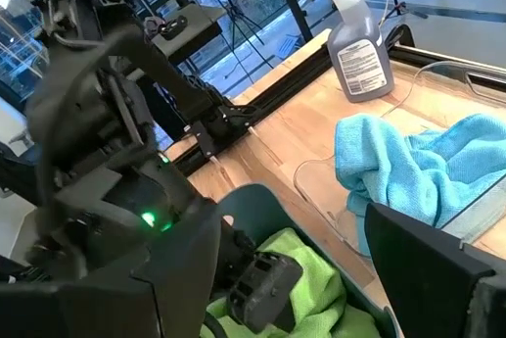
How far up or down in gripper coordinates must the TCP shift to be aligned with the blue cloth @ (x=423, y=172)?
down 7.9 cm

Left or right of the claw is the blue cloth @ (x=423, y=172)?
right

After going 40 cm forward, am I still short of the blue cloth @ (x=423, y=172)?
no

